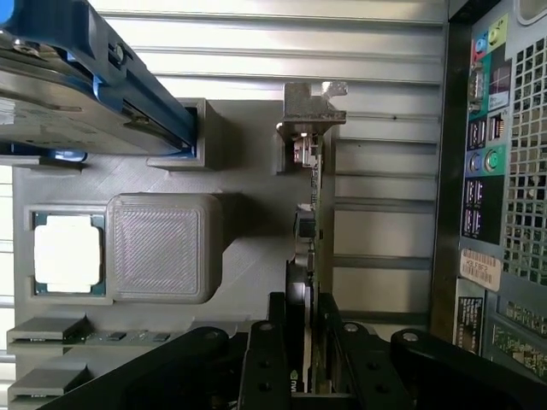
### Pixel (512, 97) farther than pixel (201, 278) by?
84 mm.

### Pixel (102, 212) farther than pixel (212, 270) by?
130 mm.

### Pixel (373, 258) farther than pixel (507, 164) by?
61 mm.

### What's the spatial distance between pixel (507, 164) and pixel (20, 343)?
298 mm.

